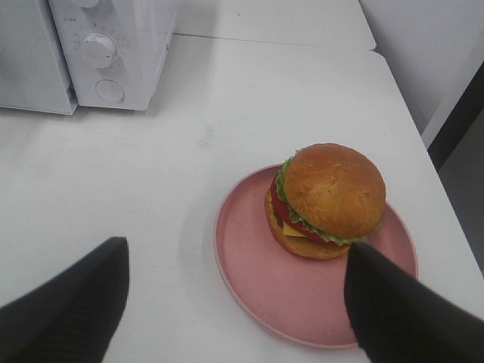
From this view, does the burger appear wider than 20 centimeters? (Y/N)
N.
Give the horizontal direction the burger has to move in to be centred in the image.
left
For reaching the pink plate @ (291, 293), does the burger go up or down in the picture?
down
